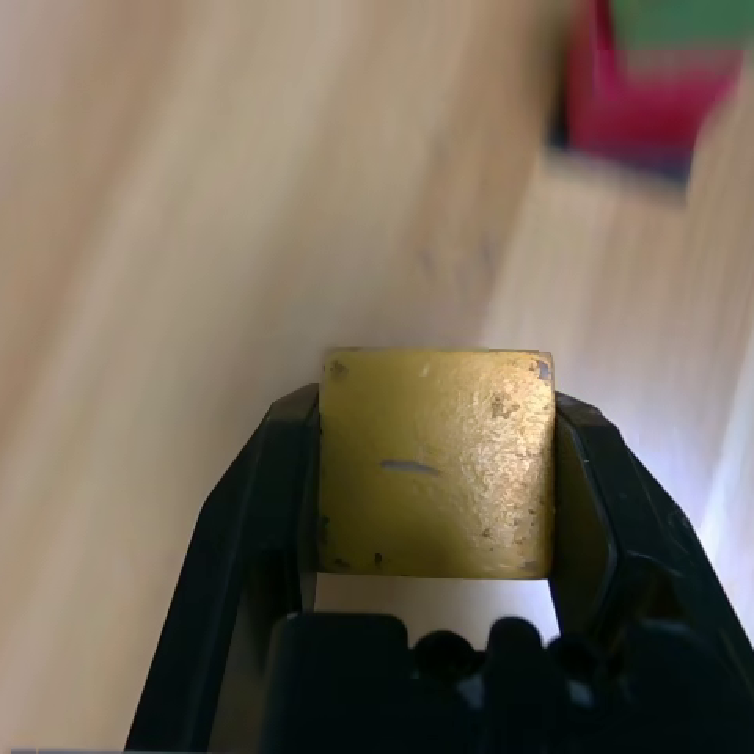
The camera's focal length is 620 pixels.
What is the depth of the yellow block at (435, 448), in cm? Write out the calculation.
Actual span ≈ 3.9 cm
Opposite edges: (435, 349), (435, 577)
Span in the image = 577 - 349 = 228 px
Depth = focal length * actual span / span in the image = 620 * 3.9 / 228 = 10.6 cm
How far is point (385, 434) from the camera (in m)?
0.11
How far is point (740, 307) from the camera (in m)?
0.18
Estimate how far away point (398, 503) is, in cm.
10.6
